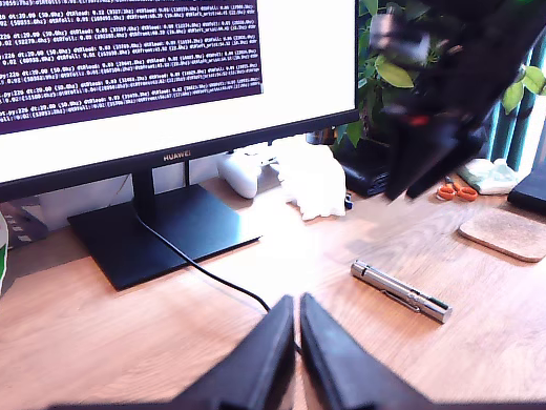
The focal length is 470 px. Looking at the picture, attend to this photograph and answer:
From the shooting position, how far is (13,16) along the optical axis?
39.5 cm

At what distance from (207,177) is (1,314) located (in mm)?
355

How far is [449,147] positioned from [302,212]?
258 mm

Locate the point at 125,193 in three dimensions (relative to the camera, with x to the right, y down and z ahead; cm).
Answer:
(-20.3, -1.5, 65.9)

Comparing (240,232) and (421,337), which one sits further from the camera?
(240,232)

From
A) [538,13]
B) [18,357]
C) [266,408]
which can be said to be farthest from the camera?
[18,357]

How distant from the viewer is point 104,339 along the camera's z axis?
43.0 centimetres

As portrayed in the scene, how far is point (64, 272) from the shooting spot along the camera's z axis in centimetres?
52.1

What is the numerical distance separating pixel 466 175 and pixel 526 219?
13.7cm

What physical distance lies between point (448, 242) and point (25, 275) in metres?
0.486

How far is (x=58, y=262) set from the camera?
1.771 feet

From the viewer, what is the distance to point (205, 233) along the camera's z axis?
0.585 meters

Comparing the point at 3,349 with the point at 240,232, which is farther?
the point at 240,232

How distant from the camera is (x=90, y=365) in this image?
402 millimetres

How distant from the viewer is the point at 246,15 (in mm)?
517

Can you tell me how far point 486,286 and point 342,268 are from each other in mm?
152

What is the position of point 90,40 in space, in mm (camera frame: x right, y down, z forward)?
(-163, -148, 435)

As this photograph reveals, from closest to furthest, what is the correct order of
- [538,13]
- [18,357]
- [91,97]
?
1. [538,13]
2. [18,357]
3. [91,97]

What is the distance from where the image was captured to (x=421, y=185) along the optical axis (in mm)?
426

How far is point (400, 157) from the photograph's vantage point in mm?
434

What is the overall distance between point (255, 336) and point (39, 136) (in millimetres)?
397

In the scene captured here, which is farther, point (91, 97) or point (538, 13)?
point (91, 97)

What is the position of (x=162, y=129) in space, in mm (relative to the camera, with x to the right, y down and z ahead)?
(-115, -78, 496)
